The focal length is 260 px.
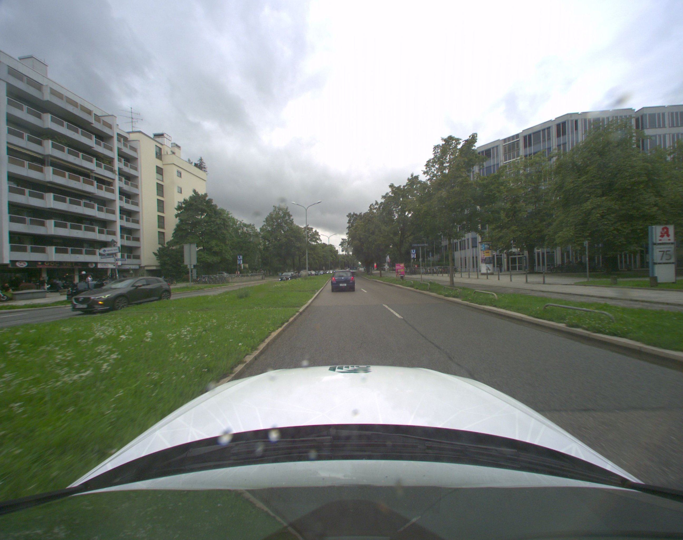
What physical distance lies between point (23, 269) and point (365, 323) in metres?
45.6

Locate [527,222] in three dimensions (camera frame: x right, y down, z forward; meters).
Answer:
(20.99, -5.28, 29.55)

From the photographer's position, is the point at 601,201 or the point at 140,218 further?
the point at 140,218

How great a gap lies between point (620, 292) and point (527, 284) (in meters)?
5.40

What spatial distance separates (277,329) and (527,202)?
3315cm

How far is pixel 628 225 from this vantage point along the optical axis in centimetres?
1896

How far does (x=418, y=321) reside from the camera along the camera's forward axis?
744 cm

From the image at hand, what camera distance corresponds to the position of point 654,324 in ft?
17.0

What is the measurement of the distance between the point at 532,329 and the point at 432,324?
2321 mm

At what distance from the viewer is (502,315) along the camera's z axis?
8044mm

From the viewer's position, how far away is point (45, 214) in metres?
28.2

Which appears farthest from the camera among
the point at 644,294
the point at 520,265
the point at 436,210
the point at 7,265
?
the point at 520,265

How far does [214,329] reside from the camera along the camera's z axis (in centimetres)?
550

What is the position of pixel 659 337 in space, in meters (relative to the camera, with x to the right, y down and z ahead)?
(5.54, 1.21, 4.52)

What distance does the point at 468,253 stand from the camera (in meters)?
50.1

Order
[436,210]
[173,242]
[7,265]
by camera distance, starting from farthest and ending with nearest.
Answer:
[173,242]
[7,265]
[436,210]

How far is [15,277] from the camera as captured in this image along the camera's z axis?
29.2 metres

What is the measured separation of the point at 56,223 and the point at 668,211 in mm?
55642

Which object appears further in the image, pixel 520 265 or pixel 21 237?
pixel 520 265

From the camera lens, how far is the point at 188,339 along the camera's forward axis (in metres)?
4.77

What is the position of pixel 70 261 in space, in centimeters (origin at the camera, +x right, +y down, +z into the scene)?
(-3103, -82, 2873)

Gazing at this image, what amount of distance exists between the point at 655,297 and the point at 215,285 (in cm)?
3705

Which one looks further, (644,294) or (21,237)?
(21,237)
